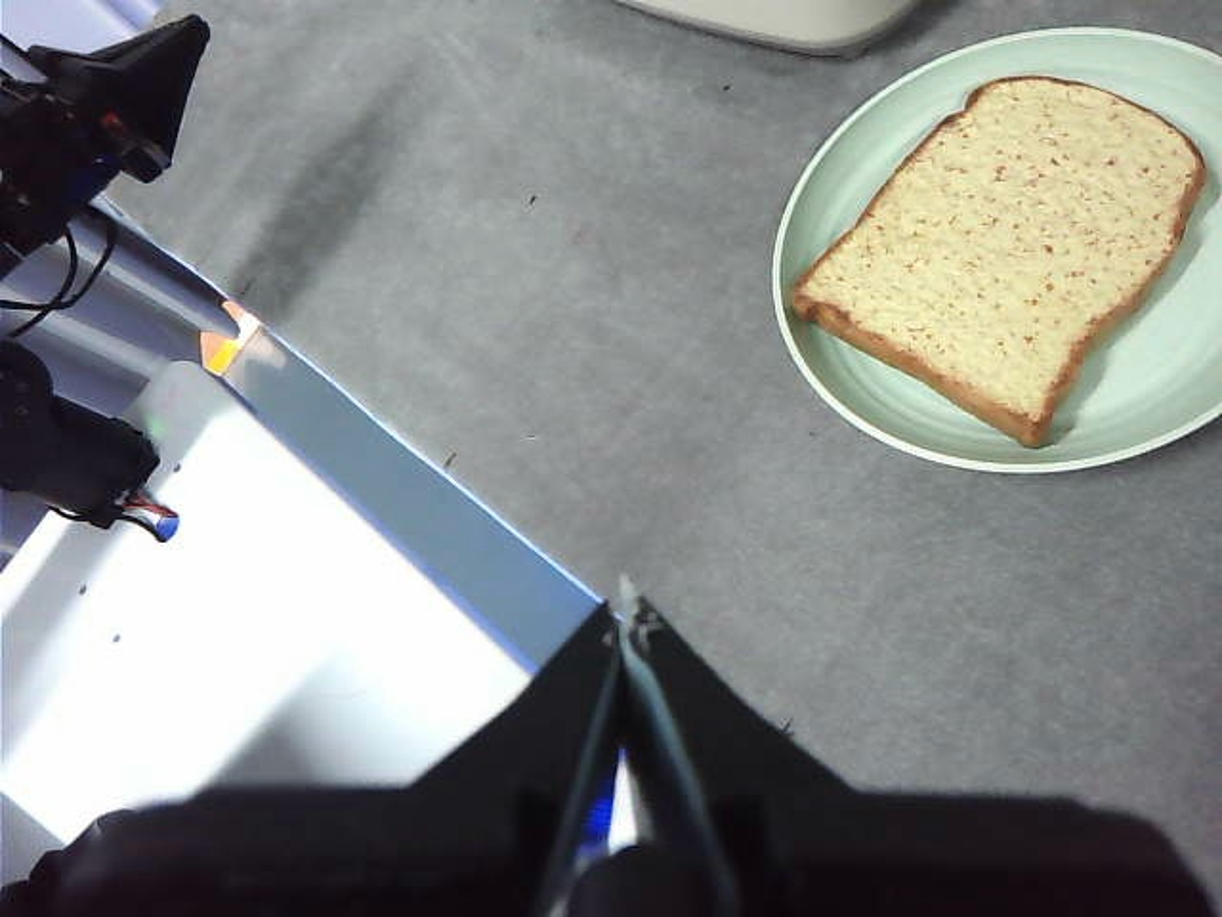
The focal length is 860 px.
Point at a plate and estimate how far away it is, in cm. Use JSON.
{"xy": [1148, 390], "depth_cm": 32.3}
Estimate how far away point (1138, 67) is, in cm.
35.3
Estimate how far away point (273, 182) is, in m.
0.579
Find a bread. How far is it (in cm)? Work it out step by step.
Position in the image: (1033, 218)
Edge pixels: (913, 373), (1107, 92)
Size in the image = √((1107 − 913)² + (373 − 92)²) = 341 px
Physical size ≈ 14.0 cm
Distance from the camera = focal length × physical size ÷ size in the image = 860 × 14.0 ÷ 341 = 35.3 cm
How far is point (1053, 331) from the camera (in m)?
0.325
